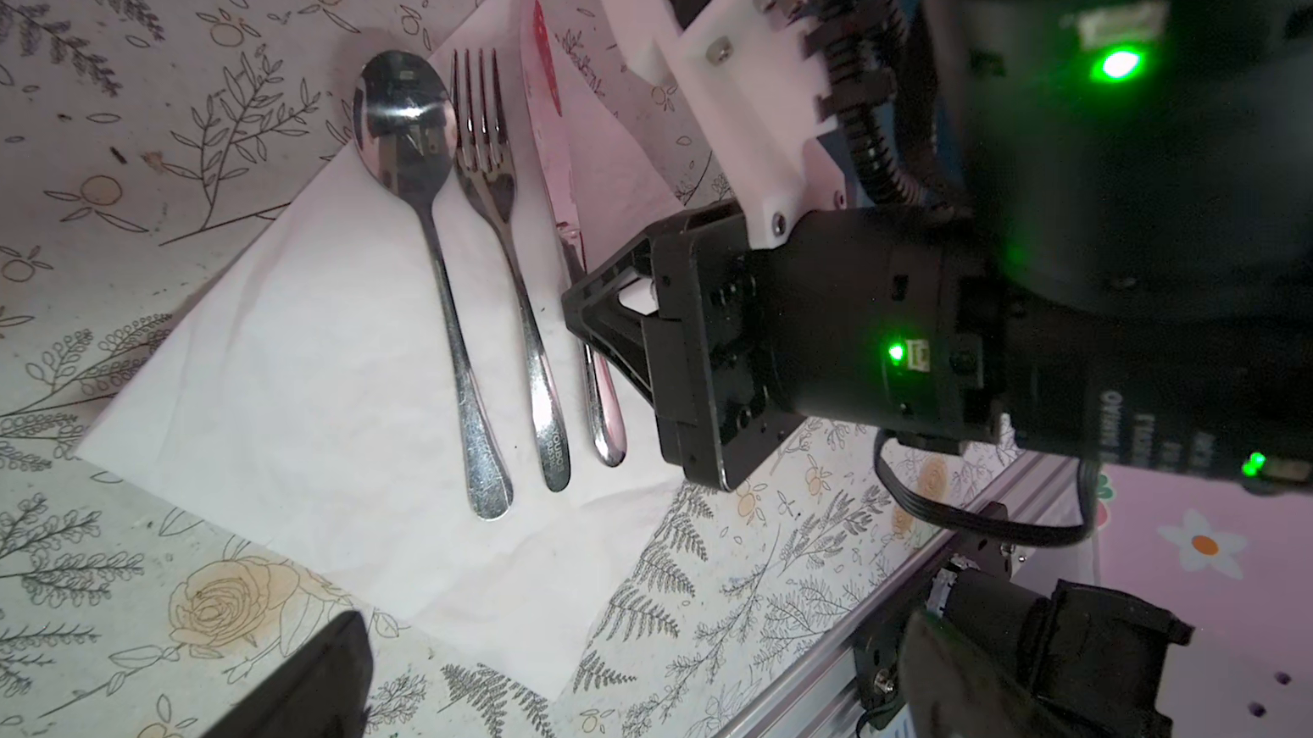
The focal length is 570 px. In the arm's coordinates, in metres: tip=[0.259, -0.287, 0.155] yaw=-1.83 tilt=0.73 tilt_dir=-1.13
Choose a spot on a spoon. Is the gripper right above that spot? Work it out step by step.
Spoon: pixel (436, 275)
Spot straight below the gripper: (414, 456)
Offset right in the image ≈ 0.008 m
Offset up in the image ≈ 0.063 m
Image right, in the arm's axes = (cos(yaw), sin(yaw)) = (cos(-1.83), sin(-1.83)) = (-0.256, -0.967)
Image up, in the arm's axes = (-sin(yaw), cos(yaw)) = (0.967, -0.256)
Move = offset right × image right + offset up × image up = 0.008 × (-0.256, -0.967) + 0.063 × (0.967, -0.256) = (0.059, -0.024) m
Target = tip + move = (0.259, -0.287) + (0.059, -0.024) = (0.318, -0.311) m
Distance to move = √(0.059² + (-0.024)²) = 0.064 m
Lined up (within 0.02 m)? 0.064 ≥ 0.02, so no
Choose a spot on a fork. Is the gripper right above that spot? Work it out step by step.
Fork: pixel (505, 258)
Spot straight below the gripper: (414, 456)
Offset right in the image ≈ 0.035 m
Offset up in the image ≈ 0.069 m
Image right, in the arm's axes = (cos(yaw), sin(yaw)) = (cos(-1.83), sin(-1.83)) = (-0.256, -0.967)
Image up, in the arm's axes = (-sin(yaw), cos(yaw)) = (0.967, -0.256)
Move = offset right × image right + offset up × image up = 0.035 × (-0.256, -0.967) + 0.069 × (0.967, -0.256) = (0.058, -0.052) m
Target = tip + move = (0.259, -0.287) + (0.058, -0.052) = (0.317, -0.339) m
Distance to move = √(0.058² + (-0.052)²) = 0.078 m
Lined up (within 0.02 m)? 0.078 ≥ 0.02, so no
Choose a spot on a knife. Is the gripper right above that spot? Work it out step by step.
Knife: pixel (554, 161)
Spot straight below the gripper: (414, 456)
Offset right in the image ≈ 0.057 m
Offset up in the image ≈ 0.108 m
Image right, in the arm's axes = (cos(yaw), sin(yaw)) = (cos(-1.83), sin(-1.83)) = (-0.256, -0.967)
Image up, in the arm's axes = (-sin(yaw), cos(yaw)) = (0.967, -0.256)
Move = offset right × image right + offset up × image up = 0.057 × (-0.256, -0.967) + 0.108 × (0.967, -0.256) = (0.090, -0.083) m
Target = tip + move = (0.259, -0.287) + (0.090, -0.083) = (0.349, -0.370) m
Distance to move = √(0.090² + (-0.083)²) = 0.122 m
Lined up (within 0.02 m)? 0.122 ≥ 0.02, so no
